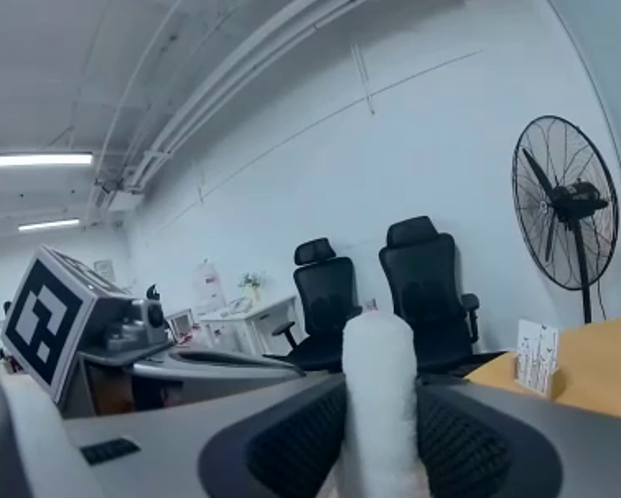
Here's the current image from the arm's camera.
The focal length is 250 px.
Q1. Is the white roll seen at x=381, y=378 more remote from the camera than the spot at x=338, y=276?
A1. No.

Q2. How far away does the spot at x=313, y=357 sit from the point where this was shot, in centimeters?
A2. 165.1

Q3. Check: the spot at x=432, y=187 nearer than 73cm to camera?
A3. No.

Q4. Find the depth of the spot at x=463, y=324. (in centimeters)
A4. 130.6

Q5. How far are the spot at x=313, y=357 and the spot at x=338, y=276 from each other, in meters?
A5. 0.681

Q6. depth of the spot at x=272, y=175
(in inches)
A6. 97.6

